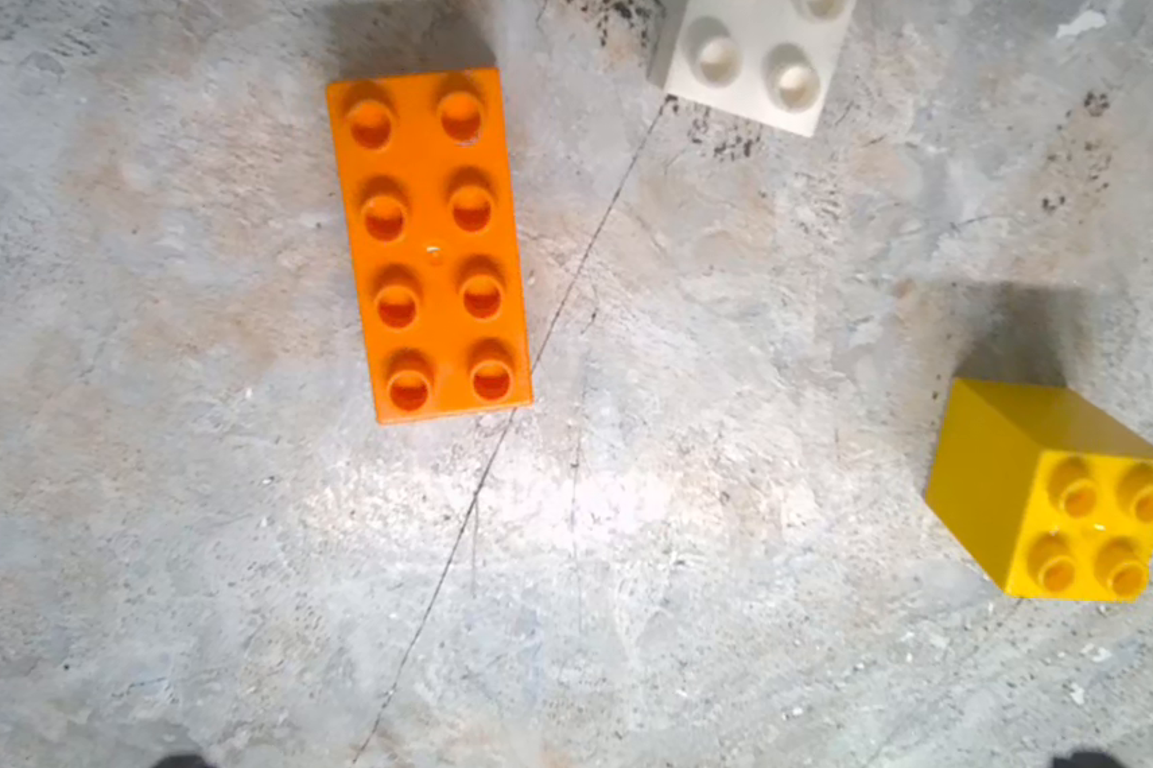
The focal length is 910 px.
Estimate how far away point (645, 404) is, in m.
0.212
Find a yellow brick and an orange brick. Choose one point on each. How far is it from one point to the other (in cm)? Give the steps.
Yellow brick: pixel (1047, 488), depth ≈ 18.8 cm
Orange brick: pixel (419, 130), depth ≈ 16.9 cm
Gap across the image ≈ 14.2 cm
Depth gap = 18.8 - 16.9 = 1.9 cm
Straight-line distance = sqrt(gap across the image^2 + depth gap^2) = sqrt(14.2^2 + 1.9^2) = 14.3 cm
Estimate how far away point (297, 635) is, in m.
0.212
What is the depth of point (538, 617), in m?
0.221
